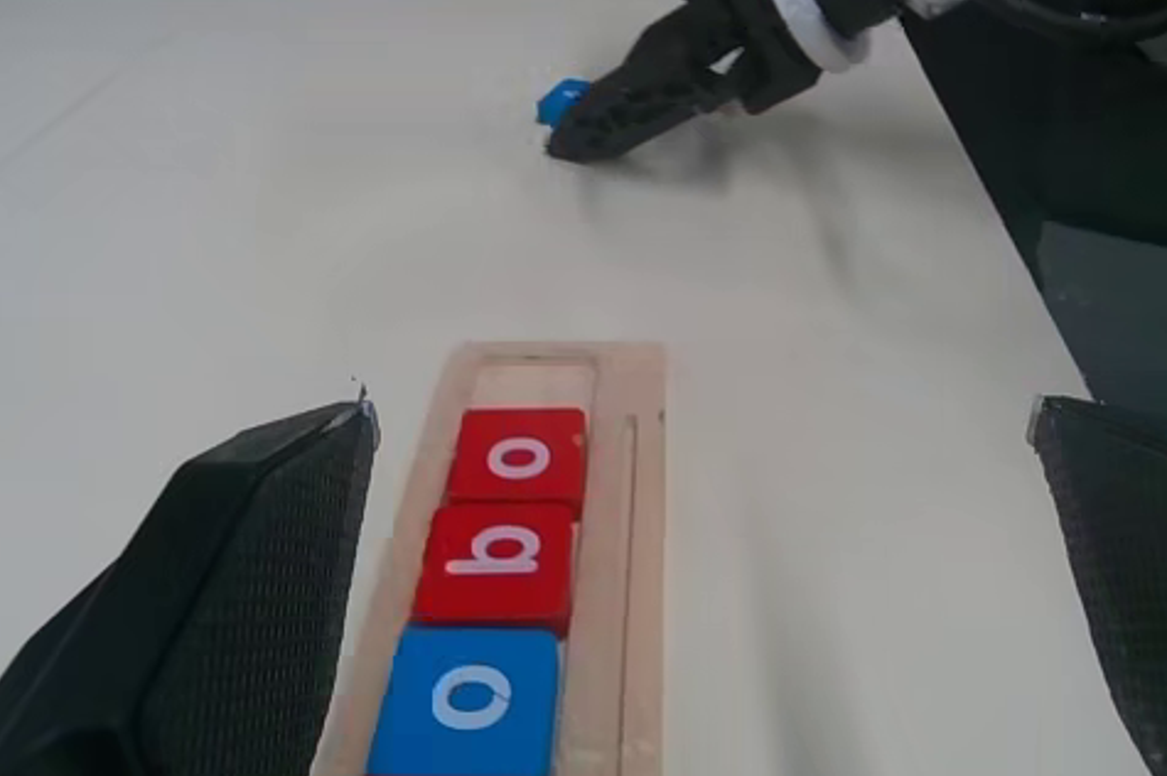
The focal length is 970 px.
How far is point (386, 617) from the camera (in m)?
0.195
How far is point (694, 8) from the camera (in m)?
0.345
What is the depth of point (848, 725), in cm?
17.9
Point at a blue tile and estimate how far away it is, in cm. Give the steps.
Pixel: (468, 710)
Opposite edges: (386, 699), (552, 709)
Apparent size = sqrt((552 - 386)^2 + (709 - 699)^2) = 166 px
Real size ≈ 3.0 cm
Distance from the camera = focal length * real size / apparent size = 970 * 3.0 / 166 = 17.5 cm
